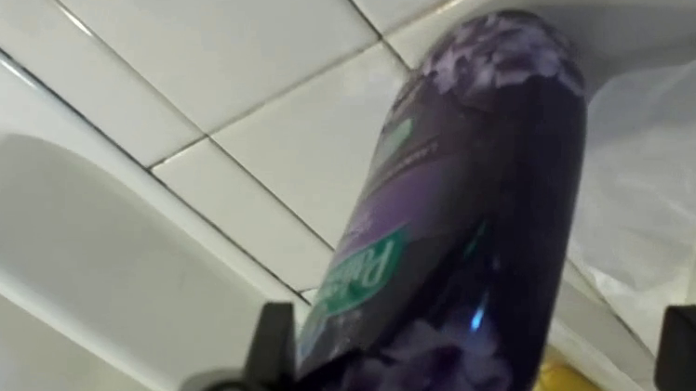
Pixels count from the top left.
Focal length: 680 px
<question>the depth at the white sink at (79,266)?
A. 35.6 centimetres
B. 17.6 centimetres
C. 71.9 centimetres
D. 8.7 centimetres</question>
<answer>C</answer>
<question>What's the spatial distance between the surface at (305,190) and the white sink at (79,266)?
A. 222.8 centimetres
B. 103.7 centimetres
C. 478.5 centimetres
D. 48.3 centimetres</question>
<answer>D</answer>
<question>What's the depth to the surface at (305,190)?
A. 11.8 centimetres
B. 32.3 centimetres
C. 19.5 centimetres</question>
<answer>B</answer>
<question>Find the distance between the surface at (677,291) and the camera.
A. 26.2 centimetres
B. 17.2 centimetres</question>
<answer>A</answer>
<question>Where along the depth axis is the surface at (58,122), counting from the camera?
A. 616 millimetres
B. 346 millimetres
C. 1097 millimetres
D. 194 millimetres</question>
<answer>B</answer>
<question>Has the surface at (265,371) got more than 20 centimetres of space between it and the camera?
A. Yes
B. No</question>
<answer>B</answer>
